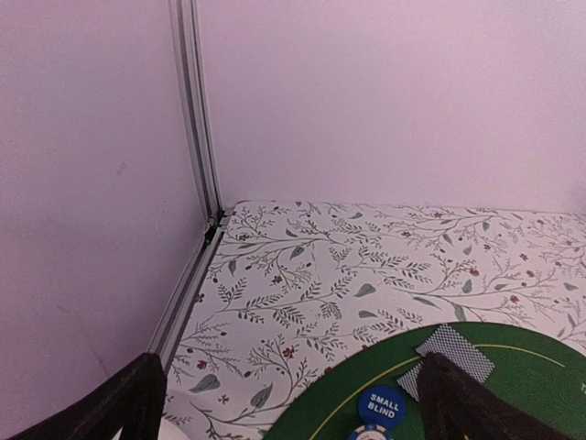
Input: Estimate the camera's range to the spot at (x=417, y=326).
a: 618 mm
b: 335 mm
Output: b
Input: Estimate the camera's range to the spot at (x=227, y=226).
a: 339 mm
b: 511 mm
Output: b
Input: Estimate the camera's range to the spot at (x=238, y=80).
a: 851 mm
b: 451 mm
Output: b
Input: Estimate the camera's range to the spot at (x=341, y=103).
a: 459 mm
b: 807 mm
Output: a
